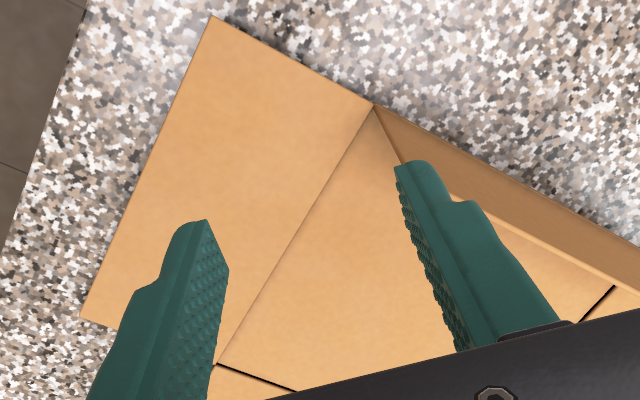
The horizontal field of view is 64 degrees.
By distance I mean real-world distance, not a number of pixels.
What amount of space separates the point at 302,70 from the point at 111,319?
0.695ft

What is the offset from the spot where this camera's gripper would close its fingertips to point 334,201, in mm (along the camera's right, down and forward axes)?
(13, -5, 166)

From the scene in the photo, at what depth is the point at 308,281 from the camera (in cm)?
34.4

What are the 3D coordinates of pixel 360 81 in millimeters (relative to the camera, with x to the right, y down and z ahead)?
(23, -68, 293)

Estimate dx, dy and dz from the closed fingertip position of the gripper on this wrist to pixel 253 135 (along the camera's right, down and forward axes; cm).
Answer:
(-3.5, -4.3, 14.0)

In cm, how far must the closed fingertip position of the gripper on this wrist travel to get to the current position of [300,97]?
14.7

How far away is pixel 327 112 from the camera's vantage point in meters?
0.289

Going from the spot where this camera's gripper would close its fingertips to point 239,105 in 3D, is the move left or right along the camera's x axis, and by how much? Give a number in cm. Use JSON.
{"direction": "left", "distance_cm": 4.1}

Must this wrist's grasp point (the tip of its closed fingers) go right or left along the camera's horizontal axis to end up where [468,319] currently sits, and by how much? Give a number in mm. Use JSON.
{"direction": "right", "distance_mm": 29}

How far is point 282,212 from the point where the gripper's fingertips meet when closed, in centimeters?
16.5

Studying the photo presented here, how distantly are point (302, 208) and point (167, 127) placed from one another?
9.3 centimetres

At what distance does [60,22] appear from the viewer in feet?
3.755

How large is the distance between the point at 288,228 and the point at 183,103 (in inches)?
3.88

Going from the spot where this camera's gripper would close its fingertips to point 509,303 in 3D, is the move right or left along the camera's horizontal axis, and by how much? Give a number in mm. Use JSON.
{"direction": "right", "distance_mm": 35}

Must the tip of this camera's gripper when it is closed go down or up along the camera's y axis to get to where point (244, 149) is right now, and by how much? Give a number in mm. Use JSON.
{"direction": "up", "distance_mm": 35}

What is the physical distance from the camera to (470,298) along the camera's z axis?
9.0cm

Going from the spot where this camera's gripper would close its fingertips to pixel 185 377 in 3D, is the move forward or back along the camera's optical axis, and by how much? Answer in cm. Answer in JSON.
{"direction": "back", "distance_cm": 4.8}

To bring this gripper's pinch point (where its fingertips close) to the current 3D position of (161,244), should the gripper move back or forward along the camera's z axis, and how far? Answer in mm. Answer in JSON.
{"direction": "forward", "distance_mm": 169}

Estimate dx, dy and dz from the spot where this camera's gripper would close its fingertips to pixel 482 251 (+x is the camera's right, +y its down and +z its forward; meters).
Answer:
(0.035, 0.004, -0.053)

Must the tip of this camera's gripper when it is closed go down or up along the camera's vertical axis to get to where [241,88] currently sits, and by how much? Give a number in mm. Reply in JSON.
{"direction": "up", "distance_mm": 67}
